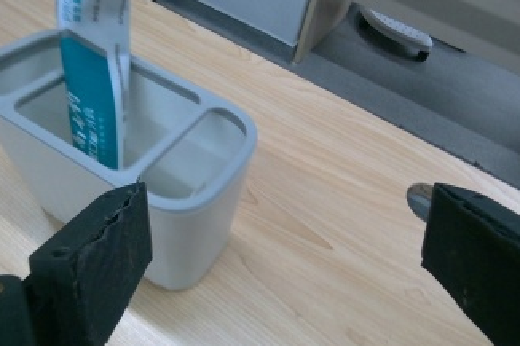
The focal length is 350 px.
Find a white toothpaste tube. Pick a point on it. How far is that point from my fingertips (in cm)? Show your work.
Where the fingertips would meet: pixel (285, 198), depth ≈ 11.2 cm
White toothpaste tube: pixel (93, 7), depth ≈ 16.8 cm
Forward = object depth − fingertip depth = 16.8 − 11.2 = 5.6 cm
Right of the fingertips ≈ -8.9 cm
Down from the fingertips ≈ -9.0 cm
Straight-line distance = √(forward² + right² + down²) = √(5.6² + (-8.9)² + (-9.0)²) = 13.8 cm
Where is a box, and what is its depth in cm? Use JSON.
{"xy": [177, 129], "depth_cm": 17.6}
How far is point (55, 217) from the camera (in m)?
0.252
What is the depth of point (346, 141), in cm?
36.5
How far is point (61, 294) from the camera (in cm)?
6.1
